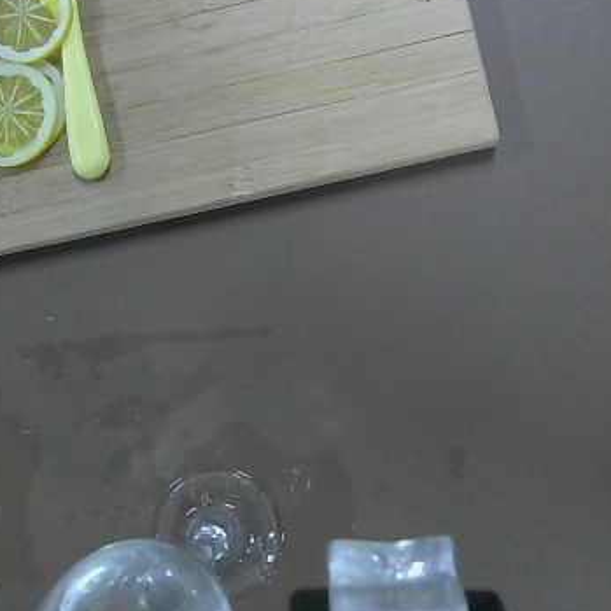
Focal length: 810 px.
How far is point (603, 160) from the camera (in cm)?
44.7
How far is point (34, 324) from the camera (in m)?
0.470
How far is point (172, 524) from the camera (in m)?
0.451
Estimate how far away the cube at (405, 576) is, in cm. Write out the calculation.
Actual size ≈ 2.3 cm
Edge pixels: (328, 576), (461, 576)
Size in pixels = 461 - 328 = 133 px
Distance = focal length · actual size / size in pixels = 810 · 2.3 / 133 = 14.0 cm
